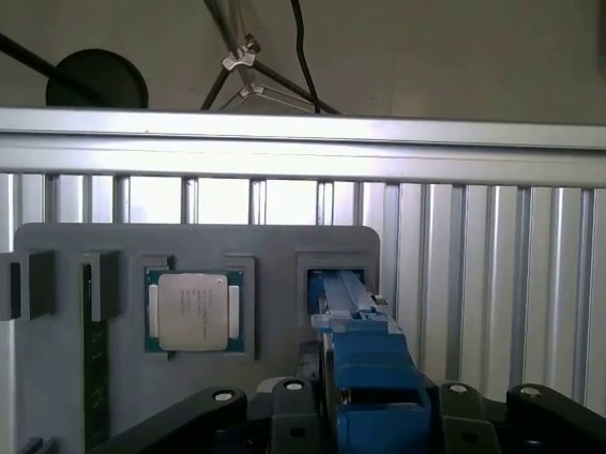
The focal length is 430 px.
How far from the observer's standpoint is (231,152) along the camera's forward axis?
0.843 feet

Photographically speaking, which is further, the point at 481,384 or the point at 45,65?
the point at 45,65

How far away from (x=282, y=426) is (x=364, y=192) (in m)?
0.183

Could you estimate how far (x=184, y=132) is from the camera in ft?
0.836

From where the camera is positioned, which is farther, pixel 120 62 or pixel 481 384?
pixel 120 62

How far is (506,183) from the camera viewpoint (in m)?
0.261

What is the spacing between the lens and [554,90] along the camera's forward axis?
107.2cm

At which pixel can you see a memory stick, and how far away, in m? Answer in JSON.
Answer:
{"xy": [96, 373], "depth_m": 0.232}

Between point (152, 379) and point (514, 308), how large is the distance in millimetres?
219

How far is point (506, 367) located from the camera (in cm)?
25.5

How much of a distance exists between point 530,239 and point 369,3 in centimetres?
99.3

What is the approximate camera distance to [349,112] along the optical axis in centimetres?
105.2

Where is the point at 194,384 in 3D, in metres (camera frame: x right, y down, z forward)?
(-0.060, 0.088, 0.236)

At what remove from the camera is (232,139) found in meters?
0.258

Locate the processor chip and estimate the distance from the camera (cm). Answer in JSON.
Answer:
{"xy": [194, 312], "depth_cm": 22.7}

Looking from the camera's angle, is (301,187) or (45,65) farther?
(45,65)

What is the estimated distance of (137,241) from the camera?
0.240 m

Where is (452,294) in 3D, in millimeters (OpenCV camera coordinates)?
(92, 42, 257)

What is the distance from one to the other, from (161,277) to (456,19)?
44.07 inches
